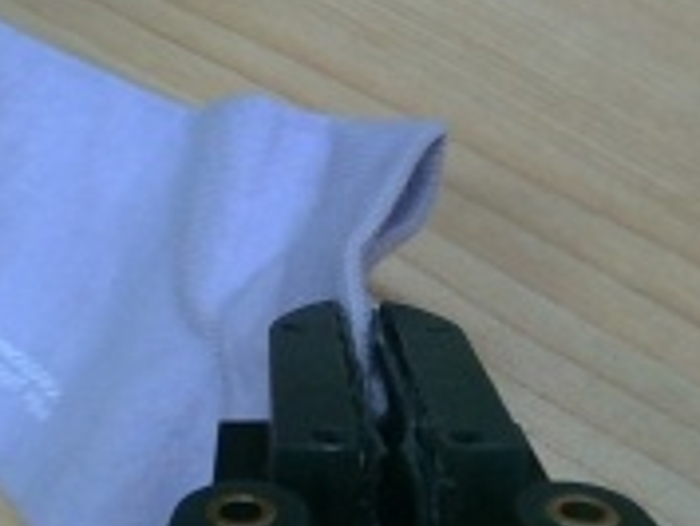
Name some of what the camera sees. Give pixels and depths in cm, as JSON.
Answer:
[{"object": "sock", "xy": [41, 278], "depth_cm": 16.8}]

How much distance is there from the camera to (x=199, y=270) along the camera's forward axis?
15.2 cm

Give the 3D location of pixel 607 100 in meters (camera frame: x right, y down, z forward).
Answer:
(0.053, -0.034, 0.187)

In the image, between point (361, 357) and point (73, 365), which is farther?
point (73, 365)

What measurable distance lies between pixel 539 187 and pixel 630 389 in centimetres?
4.6

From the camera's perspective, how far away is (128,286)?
6.42 inches

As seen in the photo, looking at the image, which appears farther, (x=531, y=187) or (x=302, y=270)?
(x=531, y=187)

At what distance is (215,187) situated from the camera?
0.527 ft

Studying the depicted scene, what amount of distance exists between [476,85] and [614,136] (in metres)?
0.031

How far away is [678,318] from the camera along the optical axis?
15.8 cm

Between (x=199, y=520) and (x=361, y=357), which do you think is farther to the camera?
(x=361, y=357)

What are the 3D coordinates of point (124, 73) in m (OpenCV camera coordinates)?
(-0.054, -0.045, 0.206)

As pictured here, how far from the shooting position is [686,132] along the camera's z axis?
0.181m

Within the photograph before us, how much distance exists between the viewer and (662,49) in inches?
7.61

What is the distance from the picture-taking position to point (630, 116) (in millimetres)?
184

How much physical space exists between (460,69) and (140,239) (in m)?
0.081

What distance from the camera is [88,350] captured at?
15.8cm
